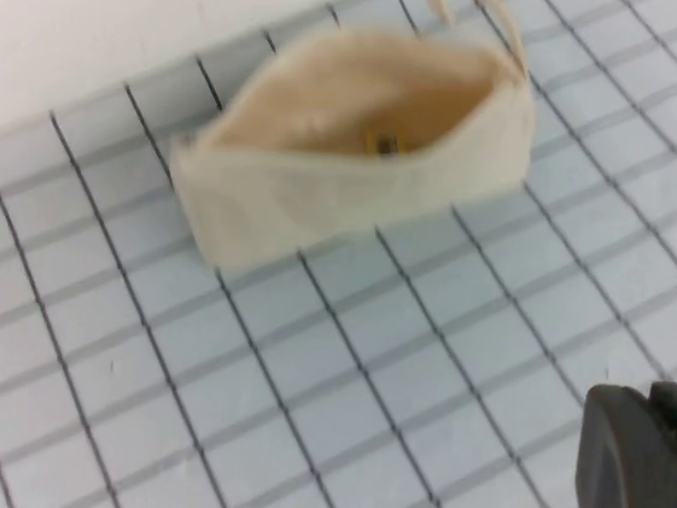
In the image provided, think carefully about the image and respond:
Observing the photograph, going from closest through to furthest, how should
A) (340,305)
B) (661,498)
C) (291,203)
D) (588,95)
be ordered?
(661,498) < (291,203) < (340,305) < (588,95)

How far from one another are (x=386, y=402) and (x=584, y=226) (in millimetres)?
167

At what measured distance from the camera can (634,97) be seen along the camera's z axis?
49.0 cm

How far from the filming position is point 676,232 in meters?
0.449

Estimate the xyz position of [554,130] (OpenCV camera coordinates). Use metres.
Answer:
(0.143, -0.081, 0.481)

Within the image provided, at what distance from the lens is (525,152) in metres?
0.421

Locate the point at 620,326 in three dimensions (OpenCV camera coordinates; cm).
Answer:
(16.5, 4.2, 42.5)

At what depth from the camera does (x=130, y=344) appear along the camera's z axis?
1.389 feet

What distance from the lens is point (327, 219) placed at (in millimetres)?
397

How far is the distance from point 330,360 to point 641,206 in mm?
218

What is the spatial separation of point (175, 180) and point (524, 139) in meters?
0.191

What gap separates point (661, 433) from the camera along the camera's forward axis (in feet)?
0.303

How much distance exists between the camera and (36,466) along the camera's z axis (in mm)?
395

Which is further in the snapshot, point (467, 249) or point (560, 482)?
point (467, 249)

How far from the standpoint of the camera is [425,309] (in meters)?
0.431

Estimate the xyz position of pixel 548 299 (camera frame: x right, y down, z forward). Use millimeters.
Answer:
(125, 27, 432)

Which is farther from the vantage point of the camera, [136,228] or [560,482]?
[136,228]

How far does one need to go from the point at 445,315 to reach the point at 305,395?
9.4cm

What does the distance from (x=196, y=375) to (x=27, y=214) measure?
152 millimetres

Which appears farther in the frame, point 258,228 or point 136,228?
point 136,228

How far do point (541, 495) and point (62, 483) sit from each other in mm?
253

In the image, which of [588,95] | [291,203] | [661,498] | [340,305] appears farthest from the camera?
[588,95]

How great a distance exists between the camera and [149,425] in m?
0.404
